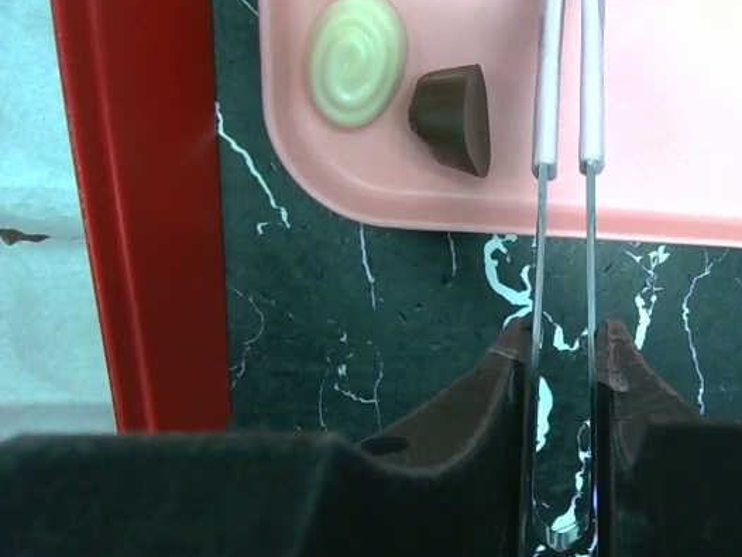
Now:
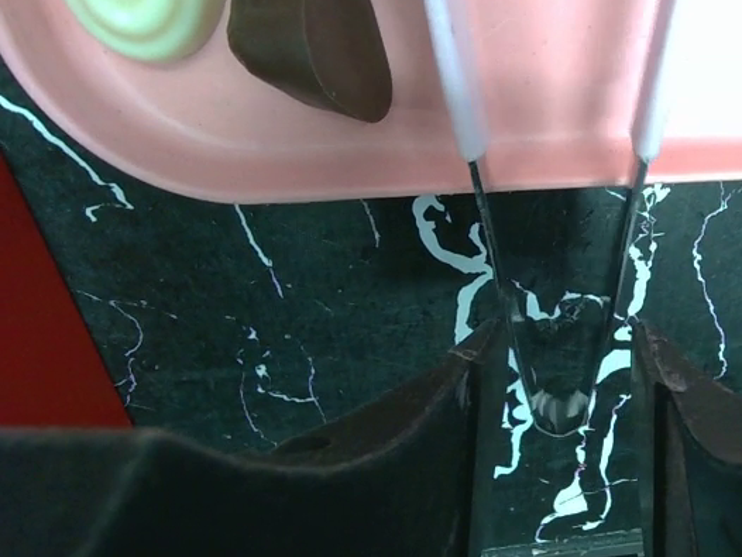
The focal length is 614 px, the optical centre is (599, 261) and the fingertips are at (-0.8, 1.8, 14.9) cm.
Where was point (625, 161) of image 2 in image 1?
[641, 224]
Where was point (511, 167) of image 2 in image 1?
[561, 221]
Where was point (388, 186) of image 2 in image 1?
[475, 225]
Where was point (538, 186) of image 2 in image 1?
[580, 236]
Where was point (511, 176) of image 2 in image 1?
[560, 228]
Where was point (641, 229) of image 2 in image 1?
[645, 283]
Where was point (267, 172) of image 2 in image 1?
[396, 207]
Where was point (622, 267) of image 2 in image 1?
[629, 312]
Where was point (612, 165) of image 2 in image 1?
[632, 226]
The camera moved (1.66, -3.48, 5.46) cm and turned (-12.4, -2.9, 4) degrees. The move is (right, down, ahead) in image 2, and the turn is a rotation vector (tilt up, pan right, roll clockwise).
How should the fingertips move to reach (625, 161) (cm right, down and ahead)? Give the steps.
Same point in image 1: (641, 224)
Lens distortion: small
Without the rotation = (641, 224) rotated by (12.4, 2.9, -4) degrees = (667, 82)
Disparity in y = 82 - 161 = -79 px
Pixels from centre = 82 - 261 = -179 px
Depth = (focal length × move down - pixels from centre × move ahead) / disparity = (614 × (-3.48) - (-179) × 5.46) / (-79) = (-2136.72 - (-977.34)) / (-79) = -1159.38 / (-79) = 14.7 cm
Right of the camera = (x - centre x) × depth / focal length = (625 - 599) × 14.7 / 614 = 0.6 cm
Down from the camera = (y - centre y) × depth / focal length = (161 - 261) × 14.7 / 614 = -2.4 cm
Offset = (right, down, depth) - fingertips = (0.6, -2.4, 14.7) - (-0.8, 1.8, 14.9) = (1.4, -4.2, -0.2) cm
If I closed now, would that point be between the fingertips? no
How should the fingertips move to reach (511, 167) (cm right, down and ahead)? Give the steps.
Same point in image 1: (561, 221)
Lens distortion: small
Without the rotation = (561, 221) rotated by (12.4, 2.9, -4) degrees = (584, 86)
Disparity in y = 86 - 167 = -81 px
Pixels from centre = 86 - 261 = -175 px
Depth = (focal length × move down - pixels from centre × move ahead) / disparity = (614 × (-3.48) - (-175) × 5.46) / (-81) = (-2136.72 - (-955.5)) / (-81) = -1181.22 / (-81) = 14.6 cm
Right of the camera = (x - centre x) × depth / focal length = (511 - 599) × 14.6 / 614 = -2.1 cm
Down from the camera = (y - centre y) × depth / focal length = (167 - 261) × 14.6 / 614 = -2.2 cm
Offset = (right, down, depth) - fingertips = (-2.1, -2.2, 14.6) - (-0.8, 1.8, 14.9) = (-1.3, -4.0, -0.3) cm
If I closed now, would that point be between the fingertips? no
